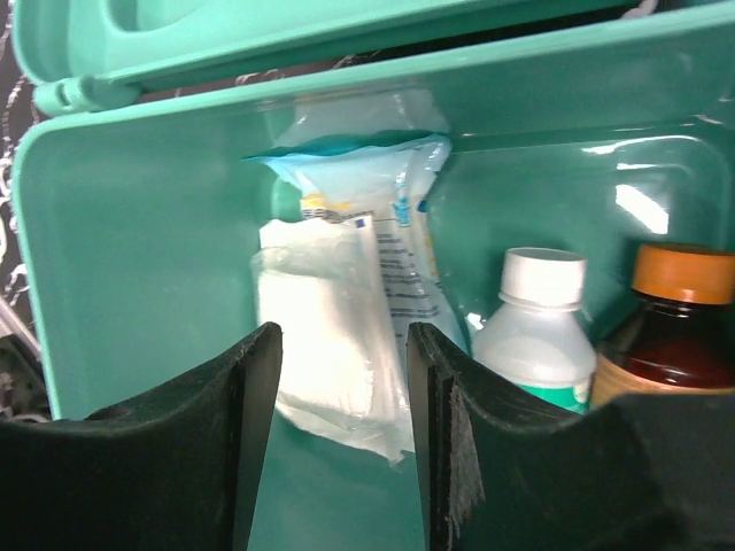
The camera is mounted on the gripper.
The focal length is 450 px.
farther from camera: the surface at 679,183 or the surface at 368,429?
surface at 368,429
What is the depth value of the white bottle at 534,320? Measure in m. Just the number.
0.163
The surface at 474,374 is how far from the camera? Measure in m. Just the number.
0.095
Please tell me whether the kit at 138,230 or the orange cap at 686,274 is farther from the camera.
kit
